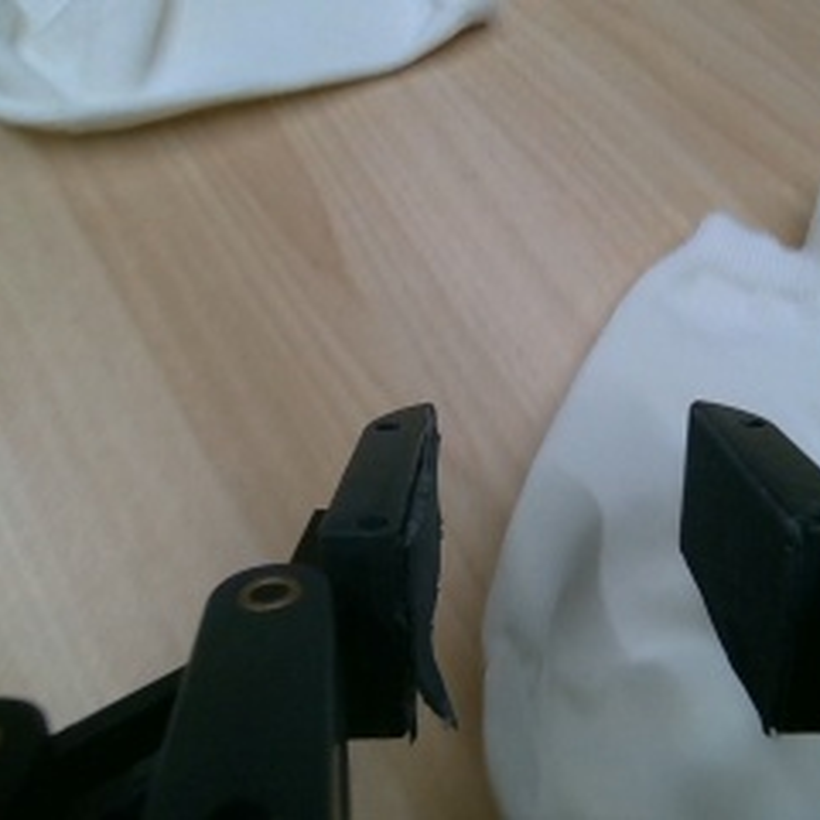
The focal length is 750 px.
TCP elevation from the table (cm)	2.5
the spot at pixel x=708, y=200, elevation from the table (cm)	0.0
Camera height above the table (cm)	12.7
